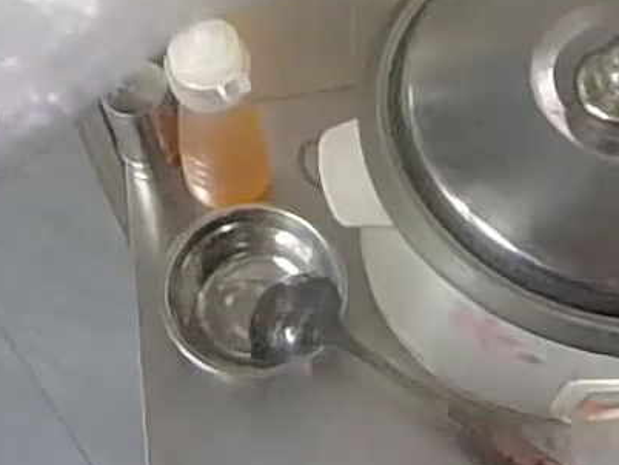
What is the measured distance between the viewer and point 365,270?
0.77 m

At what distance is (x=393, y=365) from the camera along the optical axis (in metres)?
0.77

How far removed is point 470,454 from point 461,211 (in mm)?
263

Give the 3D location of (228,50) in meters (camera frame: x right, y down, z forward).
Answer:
(-0.063, -0.142, 0.685)

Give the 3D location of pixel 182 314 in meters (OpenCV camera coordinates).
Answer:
(-0.110, 0.070, 0.770)

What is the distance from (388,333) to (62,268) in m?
1.05

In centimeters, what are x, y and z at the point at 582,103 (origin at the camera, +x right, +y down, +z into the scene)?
(17.5, -8.3, 58.0)

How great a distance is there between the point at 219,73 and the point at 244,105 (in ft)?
0.36

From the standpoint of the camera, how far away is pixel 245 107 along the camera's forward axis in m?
0.80

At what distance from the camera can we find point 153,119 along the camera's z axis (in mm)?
808

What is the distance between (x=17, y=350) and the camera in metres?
1.64

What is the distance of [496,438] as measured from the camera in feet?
2.42

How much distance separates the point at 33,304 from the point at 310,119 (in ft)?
3.40

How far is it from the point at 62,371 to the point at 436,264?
1214 millimetres

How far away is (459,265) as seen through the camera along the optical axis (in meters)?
0.57

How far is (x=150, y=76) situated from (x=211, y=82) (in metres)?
0.13

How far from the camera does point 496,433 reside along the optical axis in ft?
2.42

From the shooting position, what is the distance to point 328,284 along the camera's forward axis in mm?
751
